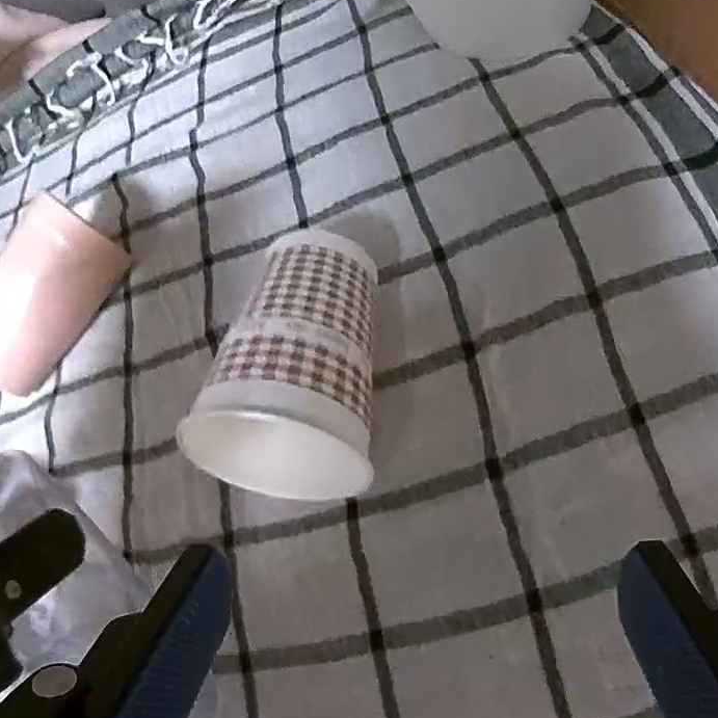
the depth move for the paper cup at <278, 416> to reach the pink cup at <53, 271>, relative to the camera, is farther
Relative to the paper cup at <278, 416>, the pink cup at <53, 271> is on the left in the image.
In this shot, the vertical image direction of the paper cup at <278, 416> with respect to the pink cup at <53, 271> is down.
